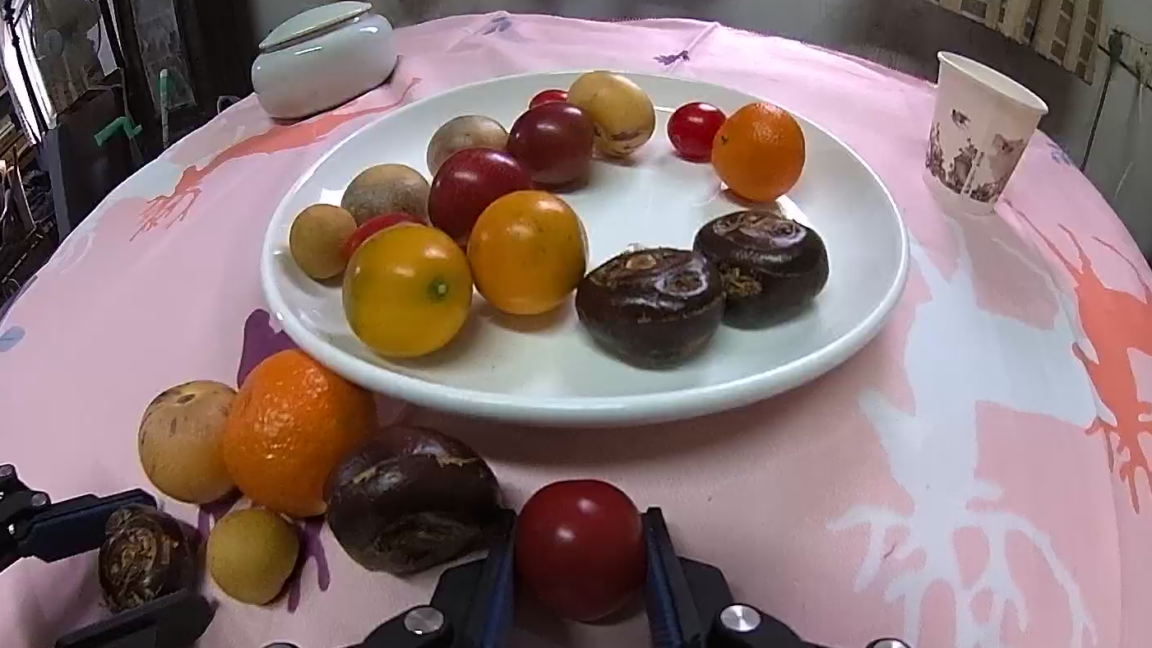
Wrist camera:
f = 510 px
Q: Tell me the distance between the lidded jar located at (321, 57) and the pale striped fruit located at (186, 442). In mm, please. Reply in plain English.
A: Looks like 362 millimetres.
Q: checking depth order, the cup or the small yellow fruit located at (252, 555) nearer the camera? Reply in plain English.
A: Looks like the small yellow fruit.
Q: How wide is the red tomato, so I know how far to open the claw in mm? Reply in plain English.
A: Close to 28 millimetres.
Q: Depth reading at the lidded jar in mm? Reply in plain English.
A: Its depth is about 305 millimetres.
Q: I want to know how far the pale striped fruit located at (186, 442) is from the camera. In mm, please. Reply in plain English.
A: About 113 millimetres from the camera.
